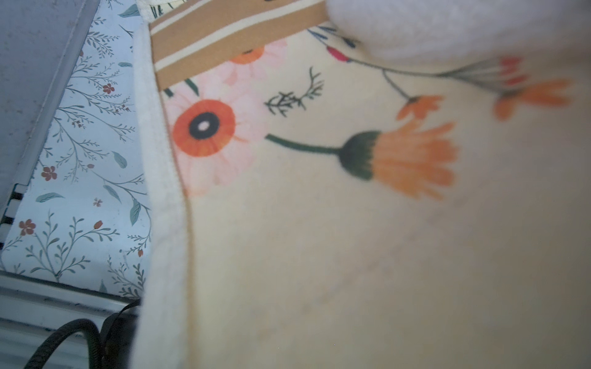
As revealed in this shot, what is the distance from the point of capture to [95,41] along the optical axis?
0.943ft

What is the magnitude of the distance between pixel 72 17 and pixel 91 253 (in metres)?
0.346

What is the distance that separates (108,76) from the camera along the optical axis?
0.281m

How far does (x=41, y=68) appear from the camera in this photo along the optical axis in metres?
0.303

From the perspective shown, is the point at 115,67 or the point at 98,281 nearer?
the point at 98,281

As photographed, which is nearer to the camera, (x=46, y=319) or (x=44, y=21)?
(x=46, y=319)

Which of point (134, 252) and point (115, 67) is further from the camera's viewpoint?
point (115, 67)

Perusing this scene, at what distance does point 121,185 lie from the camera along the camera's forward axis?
262mm

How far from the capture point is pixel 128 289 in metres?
0.245

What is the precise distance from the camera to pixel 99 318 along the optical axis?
0.782 ft

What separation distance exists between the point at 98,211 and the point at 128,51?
0.209m

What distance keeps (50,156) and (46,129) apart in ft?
0.136

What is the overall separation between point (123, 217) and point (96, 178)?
5.9cm

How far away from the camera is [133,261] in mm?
250

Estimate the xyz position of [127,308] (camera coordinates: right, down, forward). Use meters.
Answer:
(-0.180, 0.136, 0.238)

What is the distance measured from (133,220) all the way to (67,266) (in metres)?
0.086

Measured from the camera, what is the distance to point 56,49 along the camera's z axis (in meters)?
0.313

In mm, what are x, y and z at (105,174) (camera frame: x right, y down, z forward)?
(-226, -10, 262)

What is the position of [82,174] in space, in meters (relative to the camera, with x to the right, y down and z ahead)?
(-0.253, -0.010, 0.260)

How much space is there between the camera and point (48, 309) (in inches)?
9.27
